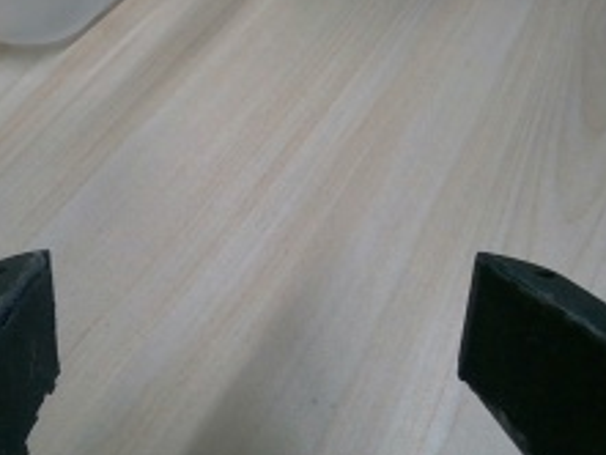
What's the distance to point (15, 31) from the camera position? No need to be exact. Reply in plain English.
Answer:
The distance from the camera to point (15, 31) is 164 mm.
Which is farther away in this picture, point (4, 357) or point (15, 6)? Reply in plain English.
Answer:
In this photo, of point (4, 357) and point (15, 6), the more distant one is point (15, 6).
Depth reading at point (69, 4)? No need to be exact. Reply in plain English.
Answer:
The distance from the camera to point (69, 4) is 175 mm.
260 mm: is point (176, 393) farther than that from the camera? (yes/no)
Answer:
No.
From the camera's point of view, is point (404, 278) more than 74 mm away? (yes/no)
Answer:
Yes.
What's the distance from my viewpoint to point (64, 6)? No need to be exact. Reply in plain English.
Answer:
The depth at point (64, 6) is 174 mm.
